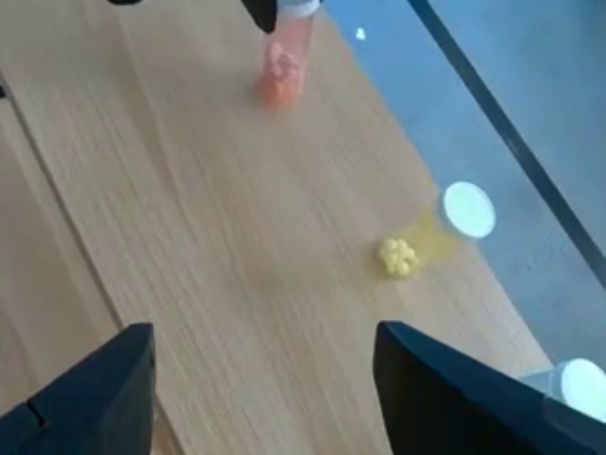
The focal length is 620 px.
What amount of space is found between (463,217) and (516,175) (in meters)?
1.73

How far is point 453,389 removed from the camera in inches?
3.18

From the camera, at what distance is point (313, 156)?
0.34 metres

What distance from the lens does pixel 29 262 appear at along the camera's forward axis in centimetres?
39.2

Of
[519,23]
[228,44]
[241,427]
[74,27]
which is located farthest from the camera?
[519,23]

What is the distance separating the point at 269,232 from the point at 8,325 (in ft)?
0.63

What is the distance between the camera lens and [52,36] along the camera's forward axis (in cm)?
29.9

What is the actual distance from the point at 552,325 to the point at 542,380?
1.57 meters

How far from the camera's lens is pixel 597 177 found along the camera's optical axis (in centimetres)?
204.0

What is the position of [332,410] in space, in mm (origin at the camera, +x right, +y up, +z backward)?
(13, -84, -283)

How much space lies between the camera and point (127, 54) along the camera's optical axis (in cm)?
31.5

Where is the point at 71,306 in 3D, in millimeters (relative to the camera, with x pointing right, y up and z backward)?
(-155, -53, -392)

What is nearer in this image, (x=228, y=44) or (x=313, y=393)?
(x=313, y=393)

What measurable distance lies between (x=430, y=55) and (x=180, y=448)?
1887mm

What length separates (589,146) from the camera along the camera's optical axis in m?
2.09

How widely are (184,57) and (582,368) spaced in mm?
240

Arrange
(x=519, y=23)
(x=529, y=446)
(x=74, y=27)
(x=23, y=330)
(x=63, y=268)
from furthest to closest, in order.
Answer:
(x=519, y=23) → (x=63, y=268) → (x=23, y=330) → (x=74, y=27) → (x=529, y=446)

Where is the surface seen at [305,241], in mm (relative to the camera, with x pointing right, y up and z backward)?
(0, -7, -313)

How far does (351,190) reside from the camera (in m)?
0.34

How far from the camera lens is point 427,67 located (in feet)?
6.39

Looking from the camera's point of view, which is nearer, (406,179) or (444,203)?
(444,203)

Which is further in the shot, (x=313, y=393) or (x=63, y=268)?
(x=63, y=268)

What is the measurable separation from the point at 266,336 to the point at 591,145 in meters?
2.06
